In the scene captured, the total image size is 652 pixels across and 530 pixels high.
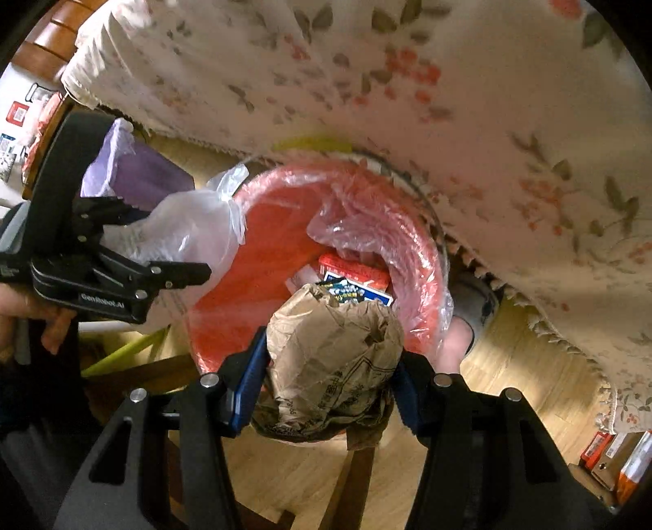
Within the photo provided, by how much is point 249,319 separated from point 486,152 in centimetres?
37.9

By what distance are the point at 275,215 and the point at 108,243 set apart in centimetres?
21.7

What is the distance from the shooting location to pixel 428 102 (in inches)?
3.76

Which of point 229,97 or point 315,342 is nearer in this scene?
point 315,342

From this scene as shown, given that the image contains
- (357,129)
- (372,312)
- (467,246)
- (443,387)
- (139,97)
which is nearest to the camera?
(443,387)

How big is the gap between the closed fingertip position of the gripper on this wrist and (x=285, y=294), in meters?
0.365

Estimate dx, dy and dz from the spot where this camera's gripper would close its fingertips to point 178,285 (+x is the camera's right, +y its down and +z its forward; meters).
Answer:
(-0.096, -0.028, 0.018)

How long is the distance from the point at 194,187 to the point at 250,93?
591 mm

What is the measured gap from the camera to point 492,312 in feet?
1.327

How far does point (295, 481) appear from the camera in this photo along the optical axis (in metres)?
0.511

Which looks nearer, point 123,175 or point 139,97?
point 139,97

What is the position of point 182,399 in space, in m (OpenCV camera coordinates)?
(-0.043, 0.039, 0.061)

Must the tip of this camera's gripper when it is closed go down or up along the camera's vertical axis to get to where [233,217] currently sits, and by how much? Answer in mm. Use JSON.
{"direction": "up", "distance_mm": 79}

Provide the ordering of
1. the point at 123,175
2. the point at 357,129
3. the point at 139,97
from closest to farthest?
1. the point at 357,129
2. the point at 139,97
3. the point at 123,175

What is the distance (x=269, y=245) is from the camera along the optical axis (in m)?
0.364

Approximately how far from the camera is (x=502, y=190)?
116mm

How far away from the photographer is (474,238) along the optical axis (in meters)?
0.203

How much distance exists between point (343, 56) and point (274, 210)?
226 millimetres

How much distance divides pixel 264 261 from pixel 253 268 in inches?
0.87

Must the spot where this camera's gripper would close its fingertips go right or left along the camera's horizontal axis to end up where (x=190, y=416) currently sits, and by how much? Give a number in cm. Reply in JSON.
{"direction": "left", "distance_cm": 3.8}

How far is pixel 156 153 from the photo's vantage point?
0.487 metres

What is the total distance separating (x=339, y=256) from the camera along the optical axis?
46.5cm

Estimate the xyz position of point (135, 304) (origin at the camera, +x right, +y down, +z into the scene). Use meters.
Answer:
(-0.098, 0.017, 0.105)

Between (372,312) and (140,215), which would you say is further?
(140,215)

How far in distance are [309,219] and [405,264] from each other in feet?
0.487

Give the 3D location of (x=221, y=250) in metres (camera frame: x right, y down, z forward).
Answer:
(-0.076, -0.016, 0.181)

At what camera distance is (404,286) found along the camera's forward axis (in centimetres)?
28.9
